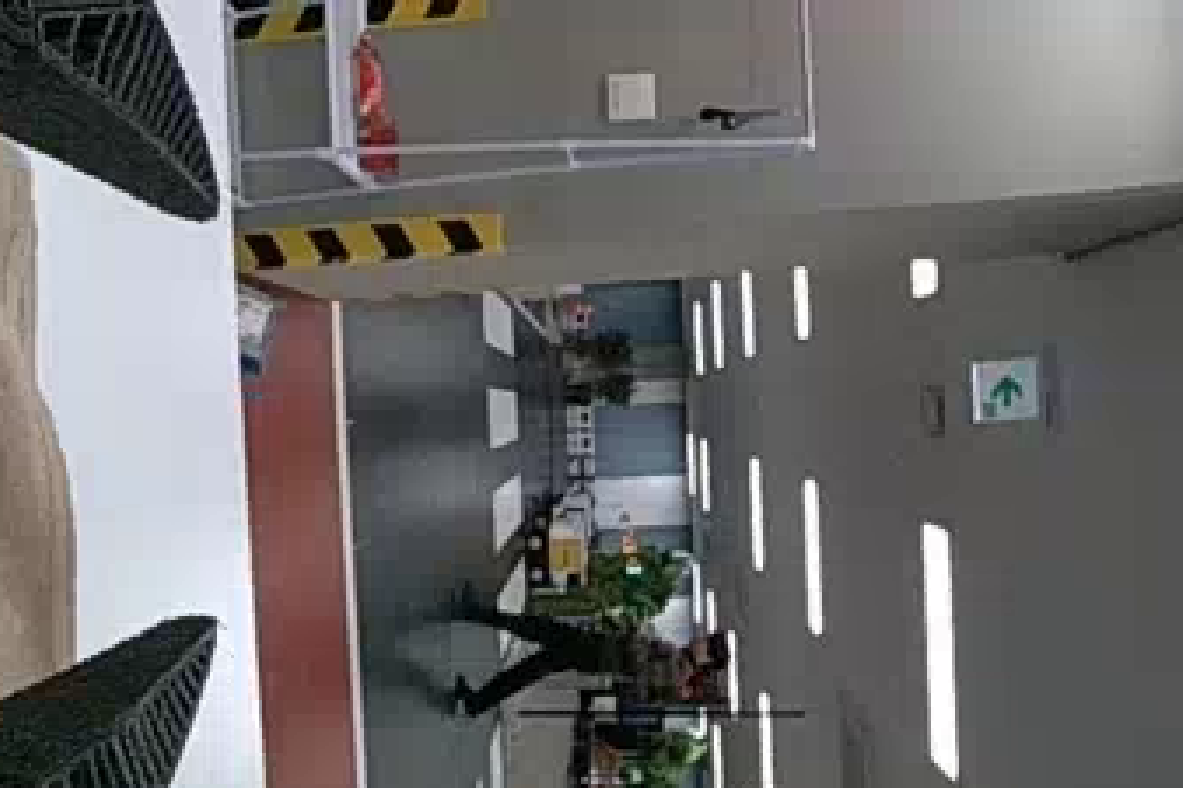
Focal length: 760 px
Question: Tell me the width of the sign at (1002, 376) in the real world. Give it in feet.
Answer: 0.8

